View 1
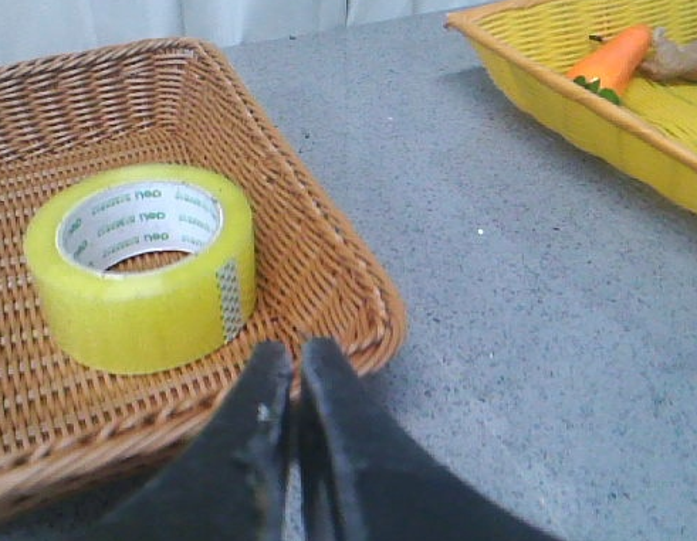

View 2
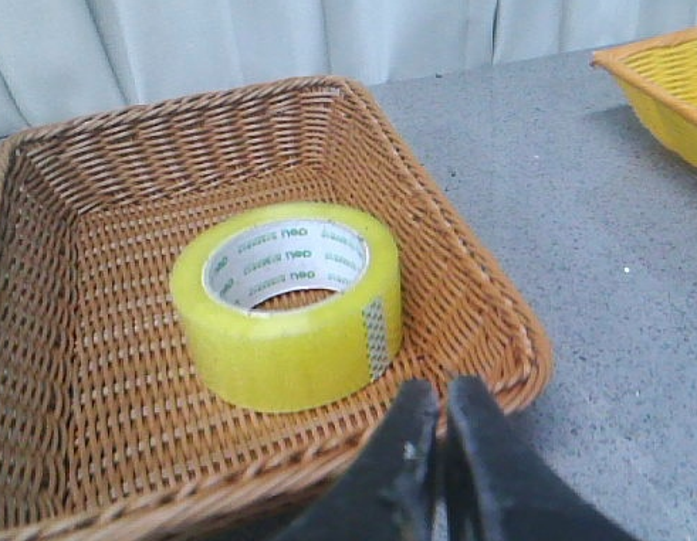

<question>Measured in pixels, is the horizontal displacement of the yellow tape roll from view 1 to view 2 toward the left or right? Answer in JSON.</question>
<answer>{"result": "right"}</answer>
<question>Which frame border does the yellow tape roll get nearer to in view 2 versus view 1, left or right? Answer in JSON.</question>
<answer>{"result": "right"}</answer>
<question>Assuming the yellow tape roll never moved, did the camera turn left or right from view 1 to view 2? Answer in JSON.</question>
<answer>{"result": "left"}</answer>
